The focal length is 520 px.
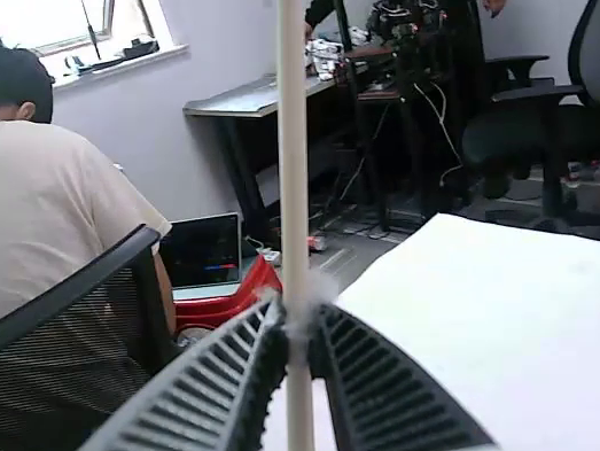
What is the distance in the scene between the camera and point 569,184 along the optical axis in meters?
2.289

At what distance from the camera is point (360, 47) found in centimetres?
223.9

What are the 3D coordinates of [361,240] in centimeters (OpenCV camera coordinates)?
(28.0, 6.7, 232.8)

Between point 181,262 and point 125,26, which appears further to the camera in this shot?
point 125,26

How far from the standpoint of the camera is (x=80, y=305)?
58.3 cm

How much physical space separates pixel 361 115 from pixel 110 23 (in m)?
1.092

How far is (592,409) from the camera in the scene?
0.429m

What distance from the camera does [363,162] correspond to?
245.9cm

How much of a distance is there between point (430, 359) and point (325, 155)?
226.8 centimetres

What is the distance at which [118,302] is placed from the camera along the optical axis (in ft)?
2.041

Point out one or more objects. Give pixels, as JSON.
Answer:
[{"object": "chopstick", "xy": [291, 106]}]

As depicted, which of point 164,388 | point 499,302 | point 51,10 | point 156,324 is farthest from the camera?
point 51,10

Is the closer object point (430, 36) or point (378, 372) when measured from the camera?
point (378, 372)

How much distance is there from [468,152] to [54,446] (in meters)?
1.600

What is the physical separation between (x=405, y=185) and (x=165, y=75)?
123.1cm

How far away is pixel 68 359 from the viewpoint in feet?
1.948

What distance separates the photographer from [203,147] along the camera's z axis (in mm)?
2358

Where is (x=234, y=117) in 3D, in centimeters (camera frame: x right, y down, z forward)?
(-28.0, -46.3, 221.9)
